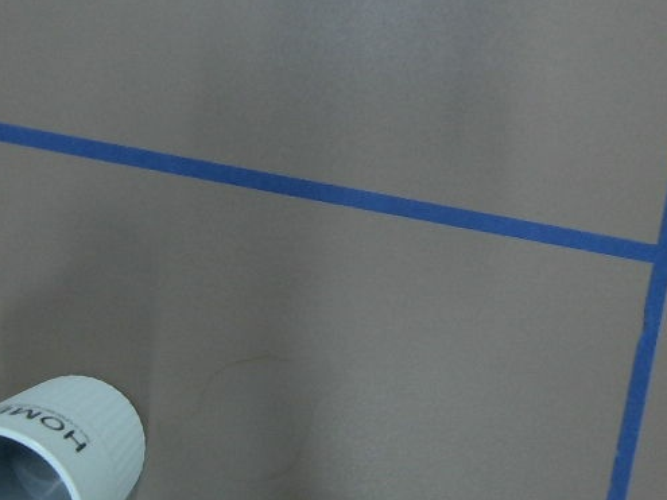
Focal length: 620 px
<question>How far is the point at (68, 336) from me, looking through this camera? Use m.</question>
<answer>0.334m</answer>
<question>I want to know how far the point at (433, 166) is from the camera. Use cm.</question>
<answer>33.0cm</answer>
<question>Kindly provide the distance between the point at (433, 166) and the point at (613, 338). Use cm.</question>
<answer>13.1cm</answer>
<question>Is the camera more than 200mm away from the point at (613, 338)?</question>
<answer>yes</answer>
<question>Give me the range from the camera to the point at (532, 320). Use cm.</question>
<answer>33.4cm</answer>
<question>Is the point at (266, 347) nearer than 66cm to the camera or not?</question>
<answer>yes</answer>
